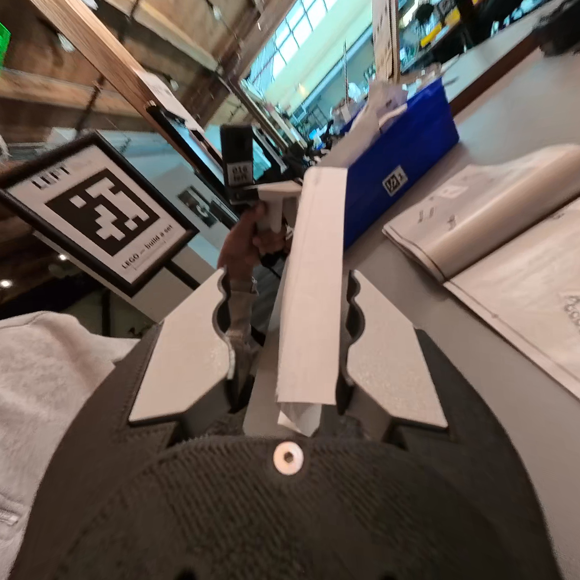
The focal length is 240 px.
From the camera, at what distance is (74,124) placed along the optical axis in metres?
3.419

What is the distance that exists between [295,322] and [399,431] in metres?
0.093

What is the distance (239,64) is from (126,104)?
2.572 metres

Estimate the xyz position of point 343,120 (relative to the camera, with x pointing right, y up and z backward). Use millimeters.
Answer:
(354, 1110, -1598)

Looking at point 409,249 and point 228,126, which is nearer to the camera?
point 409,249

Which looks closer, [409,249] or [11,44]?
[409,249]

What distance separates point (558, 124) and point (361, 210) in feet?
0.754

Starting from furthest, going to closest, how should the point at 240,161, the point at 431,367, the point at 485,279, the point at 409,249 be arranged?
1. the point at 240,161
2. the point at 409,249
3. the point at 485,279
4. the point at 431,367

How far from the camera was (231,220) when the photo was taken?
2.071 meters

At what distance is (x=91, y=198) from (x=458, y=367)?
0.707m

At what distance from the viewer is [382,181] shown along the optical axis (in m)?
0.406

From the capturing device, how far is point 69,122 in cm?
335.8

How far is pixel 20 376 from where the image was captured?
29.4 cm

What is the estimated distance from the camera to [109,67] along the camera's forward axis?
58.39 inches

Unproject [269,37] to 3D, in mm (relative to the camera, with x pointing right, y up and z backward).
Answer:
(-404, 4867, -4687)

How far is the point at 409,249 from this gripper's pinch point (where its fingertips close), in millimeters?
154

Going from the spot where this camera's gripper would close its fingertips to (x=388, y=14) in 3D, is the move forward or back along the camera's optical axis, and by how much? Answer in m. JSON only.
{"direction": "forward", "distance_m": 0.646}

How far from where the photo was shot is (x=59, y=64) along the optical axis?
273.9cm

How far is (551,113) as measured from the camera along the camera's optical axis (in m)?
0.285

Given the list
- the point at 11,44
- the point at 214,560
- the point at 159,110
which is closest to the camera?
the point at 214,560

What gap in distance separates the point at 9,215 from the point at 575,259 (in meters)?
5.920

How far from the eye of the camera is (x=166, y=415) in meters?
0.061

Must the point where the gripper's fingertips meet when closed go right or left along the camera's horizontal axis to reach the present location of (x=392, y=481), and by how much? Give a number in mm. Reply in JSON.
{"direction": "right", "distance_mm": 20}

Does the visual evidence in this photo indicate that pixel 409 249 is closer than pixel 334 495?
No

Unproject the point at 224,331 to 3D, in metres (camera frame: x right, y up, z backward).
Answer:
(-0.029, -0.018, -0.108)

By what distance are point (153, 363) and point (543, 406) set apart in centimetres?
17.8

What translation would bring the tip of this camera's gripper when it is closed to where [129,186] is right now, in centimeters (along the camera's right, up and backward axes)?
(-38.5, 23.4, -43.1)
